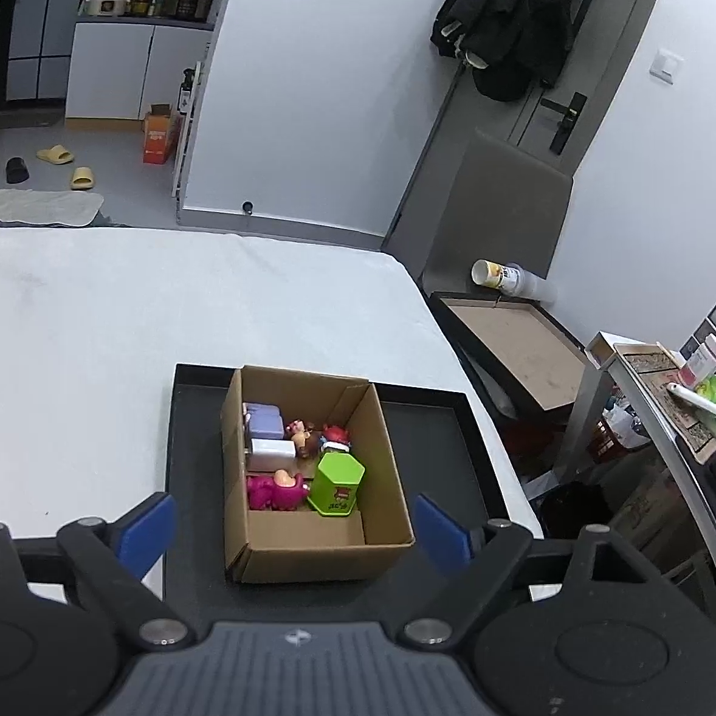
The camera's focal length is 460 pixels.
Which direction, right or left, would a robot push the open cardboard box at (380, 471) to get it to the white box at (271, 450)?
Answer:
left
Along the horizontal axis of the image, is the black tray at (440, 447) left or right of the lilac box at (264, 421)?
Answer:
right
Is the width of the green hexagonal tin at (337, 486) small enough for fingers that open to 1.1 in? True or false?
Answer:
false
